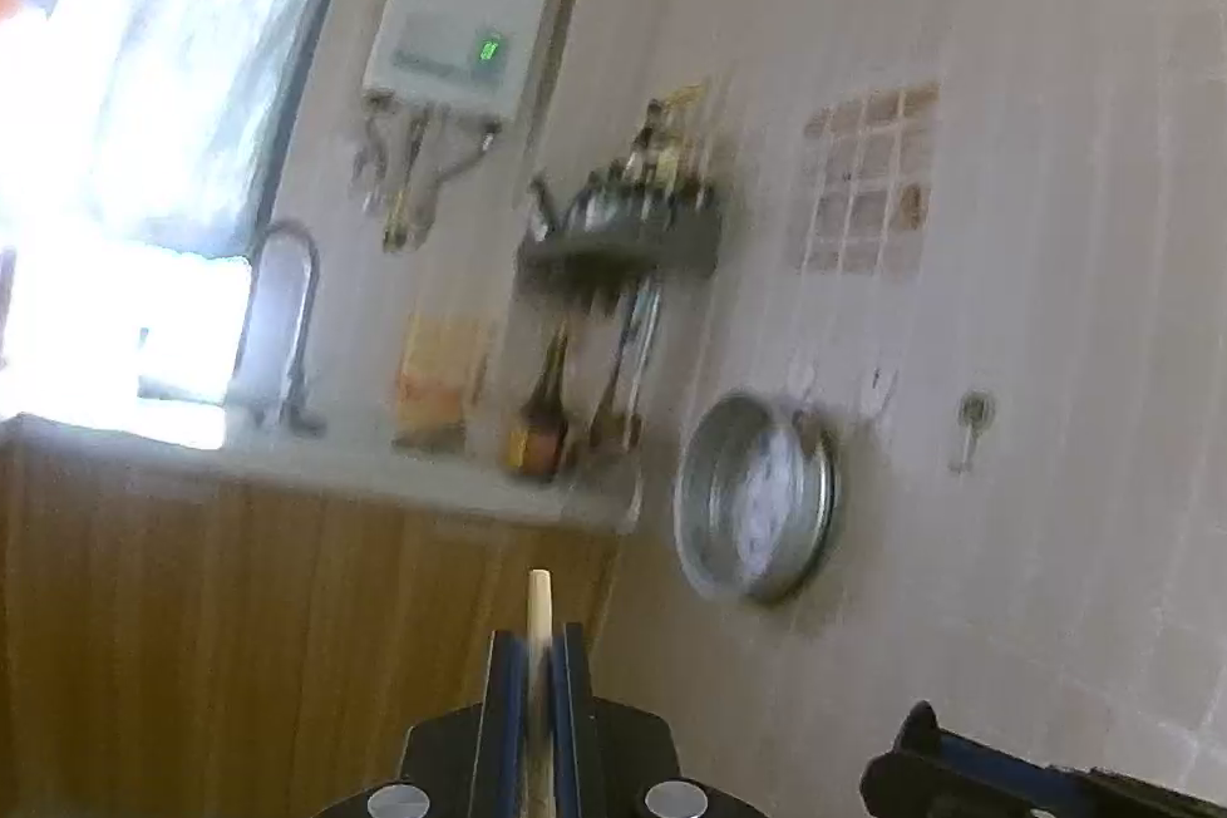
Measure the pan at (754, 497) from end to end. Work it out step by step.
Actual size ~ 25.4 cm
Opposite edges: (734, 598), (774, 397)
Size in the image = sqrt((774 - 734)**2 + (598 - 397)**2) = 205 px
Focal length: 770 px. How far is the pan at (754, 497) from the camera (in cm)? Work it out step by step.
Distance from the camera = focal length * actual size / size in the image = 770 * 25.4 / 205 = 95.4 cm
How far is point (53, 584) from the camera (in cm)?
105.4
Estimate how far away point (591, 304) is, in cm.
142.1
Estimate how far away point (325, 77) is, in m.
1.541
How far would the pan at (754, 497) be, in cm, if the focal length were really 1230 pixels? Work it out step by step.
Distance from the camera = focal length * actual size / size in the image = 1230 * 25.4 / 205 = 152.4 cm
